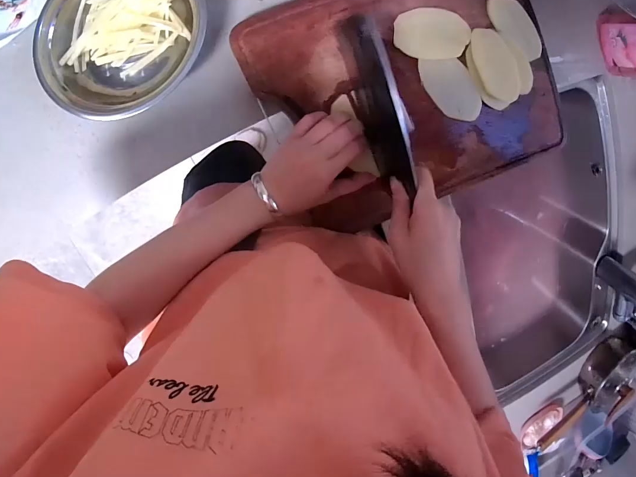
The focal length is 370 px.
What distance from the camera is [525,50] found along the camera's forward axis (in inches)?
14.36

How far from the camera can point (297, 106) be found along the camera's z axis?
359 millimetres

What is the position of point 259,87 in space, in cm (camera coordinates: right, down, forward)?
(-5.6, -15.6, 34.8)

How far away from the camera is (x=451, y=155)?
408 mm

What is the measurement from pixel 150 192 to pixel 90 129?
0.919 meters

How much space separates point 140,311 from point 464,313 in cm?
29.9

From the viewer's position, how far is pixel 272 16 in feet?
1.062

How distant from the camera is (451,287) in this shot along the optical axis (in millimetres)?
311

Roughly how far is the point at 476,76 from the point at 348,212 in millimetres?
230

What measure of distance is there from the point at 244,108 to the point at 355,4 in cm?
17.1

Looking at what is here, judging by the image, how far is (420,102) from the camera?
0.380 metres

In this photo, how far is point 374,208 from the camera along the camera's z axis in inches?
16.29

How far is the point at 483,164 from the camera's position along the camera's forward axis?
1.378ft

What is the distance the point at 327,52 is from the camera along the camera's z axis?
34.7cm

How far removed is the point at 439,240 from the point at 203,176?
402 mm

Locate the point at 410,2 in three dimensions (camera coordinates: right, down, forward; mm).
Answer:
(112, -265, 338)

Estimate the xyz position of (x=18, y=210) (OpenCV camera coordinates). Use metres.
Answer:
(-0.389, -0.047, 0.359)

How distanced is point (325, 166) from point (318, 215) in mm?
73
